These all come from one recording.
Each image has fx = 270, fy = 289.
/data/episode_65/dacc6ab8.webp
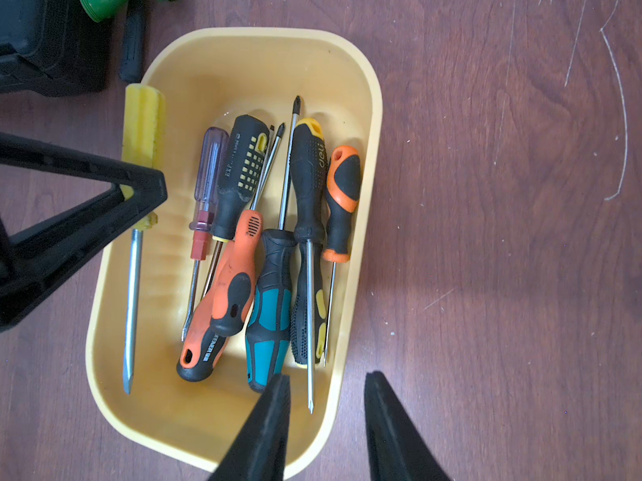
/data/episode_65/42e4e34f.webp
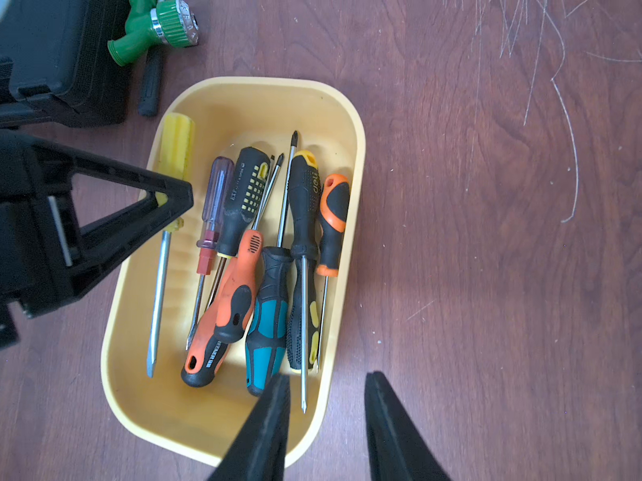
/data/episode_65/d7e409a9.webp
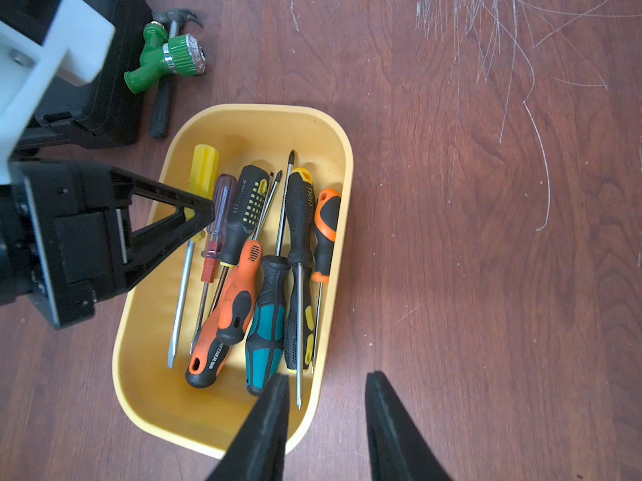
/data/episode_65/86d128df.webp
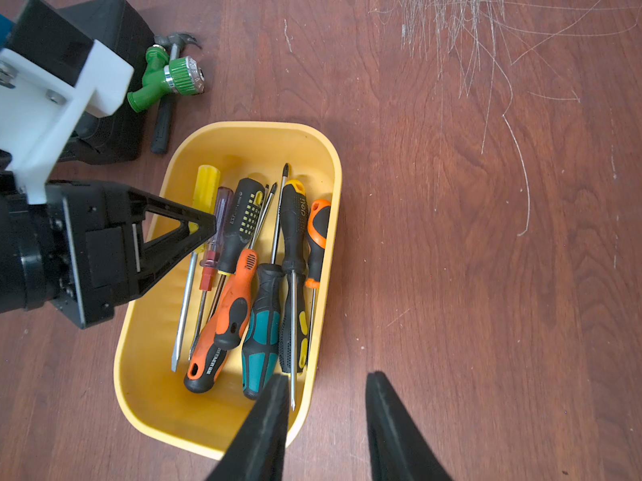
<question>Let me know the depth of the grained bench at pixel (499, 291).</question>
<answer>approximately 23.2 cm</answer>
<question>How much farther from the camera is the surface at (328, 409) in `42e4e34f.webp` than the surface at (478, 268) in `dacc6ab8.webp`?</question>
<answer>3.0 cm</answer>
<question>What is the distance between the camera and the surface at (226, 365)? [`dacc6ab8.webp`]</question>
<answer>approximately 22.3 cm</answer>
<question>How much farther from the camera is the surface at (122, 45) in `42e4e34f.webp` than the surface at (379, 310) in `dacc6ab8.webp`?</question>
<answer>6.6 cm</answer>
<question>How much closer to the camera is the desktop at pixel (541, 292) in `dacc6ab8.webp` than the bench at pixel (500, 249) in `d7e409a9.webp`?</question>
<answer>4.7 cm</answer>
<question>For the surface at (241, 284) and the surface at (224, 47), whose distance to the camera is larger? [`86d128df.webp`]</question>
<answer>the surface at (224, 47)</answer>
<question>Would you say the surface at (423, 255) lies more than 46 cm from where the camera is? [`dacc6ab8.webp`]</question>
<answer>no</answer>
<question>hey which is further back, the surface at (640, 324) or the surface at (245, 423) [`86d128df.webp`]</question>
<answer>the surface at (640, 324)</answer>
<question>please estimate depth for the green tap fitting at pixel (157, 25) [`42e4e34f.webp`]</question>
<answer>approximately 27.3 cm</answer>
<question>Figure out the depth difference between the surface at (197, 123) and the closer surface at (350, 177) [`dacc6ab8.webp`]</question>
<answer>approximately 3.5 cm</answer>
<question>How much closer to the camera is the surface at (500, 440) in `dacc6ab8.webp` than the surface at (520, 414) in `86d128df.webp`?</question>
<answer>3.1 cm</answer>
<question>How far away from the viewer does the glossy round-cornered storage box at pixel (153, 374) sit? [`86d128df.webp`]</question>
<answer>approximately 24.6 cm</answer>
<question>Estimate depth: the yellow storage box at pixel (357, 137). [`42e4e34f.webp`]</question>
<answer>approximately 17.8 cm</answer>
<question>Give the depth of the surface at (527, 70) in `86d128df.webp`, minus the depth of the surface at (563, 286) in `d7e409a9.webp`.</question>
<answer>5.4 cm</answer>
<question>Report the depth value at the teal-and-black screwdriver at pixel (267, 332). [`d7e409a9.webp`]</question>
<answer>approximately 22.4 cm</answer>
